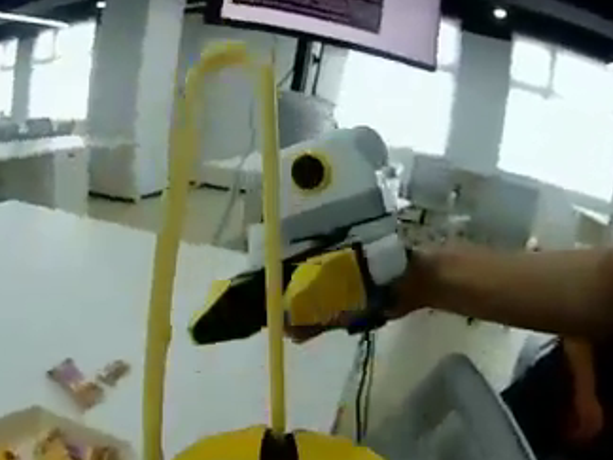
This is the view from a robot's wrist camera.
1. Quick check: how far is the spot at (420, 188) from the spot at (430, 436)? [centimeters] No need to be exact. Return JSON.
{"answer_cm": 401}
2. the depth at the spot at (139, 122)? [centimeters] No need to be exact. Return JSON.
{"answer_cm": 379}
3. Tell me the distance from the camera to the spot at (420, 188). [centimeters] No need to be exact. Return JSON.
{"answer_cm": 409}
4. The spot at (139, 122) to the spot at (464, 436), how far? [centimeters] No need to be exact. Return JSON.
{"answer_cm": 419}
